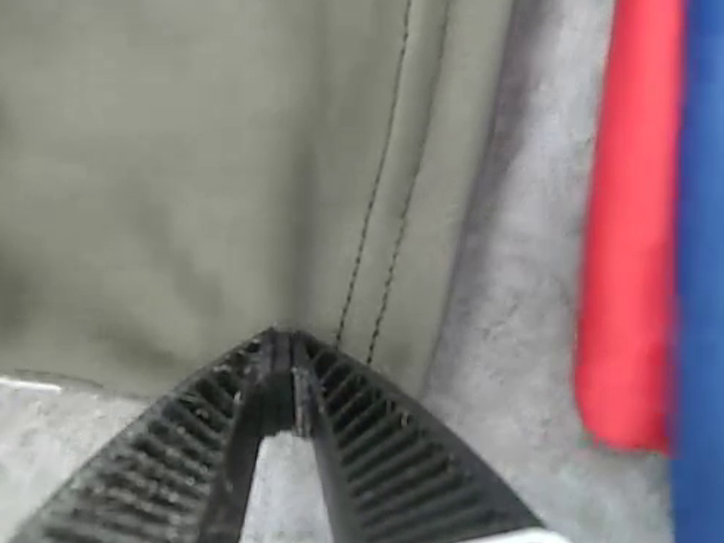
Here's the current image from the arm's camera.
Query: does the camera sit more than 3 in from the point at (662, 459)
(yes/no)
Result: yes
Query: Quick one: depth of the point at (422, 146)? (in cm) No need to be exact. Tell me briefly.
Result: The z-distance from the camera to the point at (422, 146) is 13 cm.
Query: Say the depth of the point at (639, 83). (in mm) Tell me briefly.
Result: The point at (639, 83) appears at a camera distance of 118 mm.
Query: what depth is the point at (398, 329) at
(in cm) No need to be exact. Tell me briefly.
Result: The range from the camera to the point at (398, 329) is 13 cm.
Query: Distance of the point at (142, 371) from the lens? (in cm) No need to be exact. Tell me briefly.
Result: From where the picture was taken, the point at (142, 371) is about 13 cm away.
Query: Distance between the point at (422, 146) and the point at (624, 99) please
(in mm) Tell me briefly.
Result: A string stretched from the point at (422, 146) to the point at (624, 99) would measure 36 mm.
